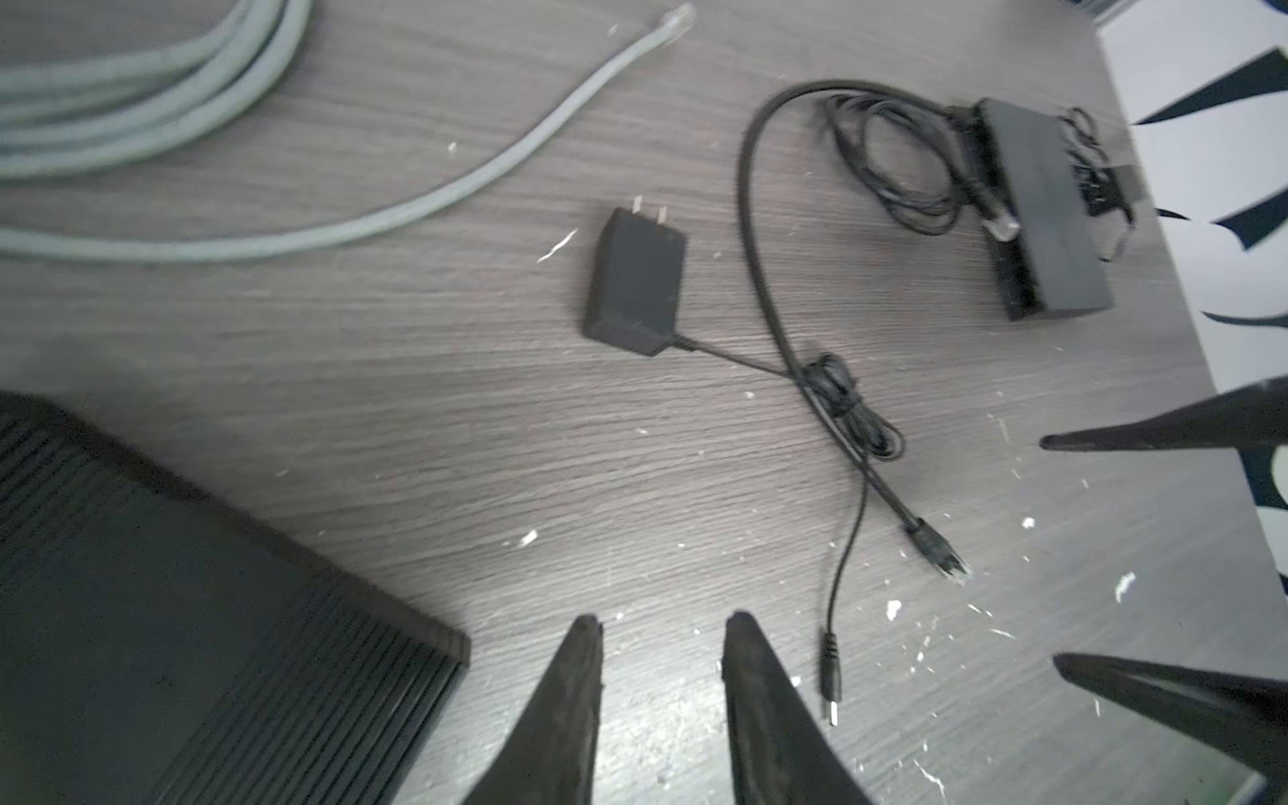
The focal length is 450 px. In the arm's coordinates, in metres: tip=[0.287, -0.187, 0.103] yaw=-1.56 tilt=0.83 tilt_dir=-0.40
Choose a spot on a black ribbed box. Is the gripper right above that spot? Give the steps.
Black ribbed box: pixel (176, 628)
Where the gripper would land: (654, 644)
Error right in the picture ≈ -0.101 m
Error up in the picture ≈ 0.000 m
Picture right, in the arm's axes = (cos(yaw), sin(yaw)) = (cos(-1.56), sin(-1.56)) = (0.011, -1.000)
Picture up, in the arm's axes = (-sin(yaw), cos(yaw)) = (1.000, 0.011)
Move = error right · picture right + error up · picture up = -0.101 · (0.011, -1.000) + 0.000 · (1.000, 0.011) = (-0.001, 0.101) m
Goal = tip + move = (0.287, -0.187) + (-0.001, 0.101) = (0.286, -0.086) m
Distance to move = √((-0.001)² + 0.101²) = 0.101 m
Lined up (within 0.02 m)? 0.101 ≥ 0.02, so no
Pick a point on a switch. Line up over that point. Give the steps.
Switch: pixel (1044, 209)
Where the gripper would land: (654, 644)
Error right in the picture ≈ 0.349 m
Error up in the picture ≈ 0.234 m
Picture right, in the arm's axes = (cos(yaw), sin(yaw)) = (cos(-1.56), sin(-1.56)) = (0.011, -1.000)
Picture up, in the arm's axes = (-sin(yaw), cos(yaw)) = (1.000, 0.011)
Move = error right · picture right + error up · picture up = 0.349 · (0.011, -1.000) + 0.234 · (1.000, 0.011) = (0.238, -0.346) m
Goal = tip + move = (0.287, -0.187) + (0.238, -0.346) = (0.525, -0.533) m
Distance to move = √(0.238² + (-0.346)²) = 0.420 m
Lined up before the move (within 0.02 m)? 0.420 ≥ 0.02, so no
